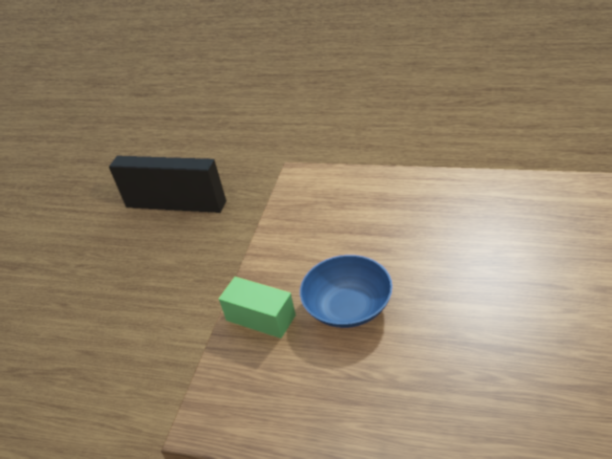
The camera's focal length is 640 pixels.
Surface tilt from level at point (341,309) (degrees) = 0
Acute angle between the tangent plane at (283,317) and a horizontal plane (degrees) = 90
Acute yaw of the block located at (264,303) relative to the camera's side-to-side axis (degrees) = 27
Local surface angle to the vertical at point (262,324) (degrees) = 0
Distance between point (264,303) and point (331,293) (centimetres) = 11.9
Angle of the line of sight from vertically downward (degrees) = 48
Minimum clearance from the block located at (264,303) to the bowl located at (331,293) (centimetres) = 1.2
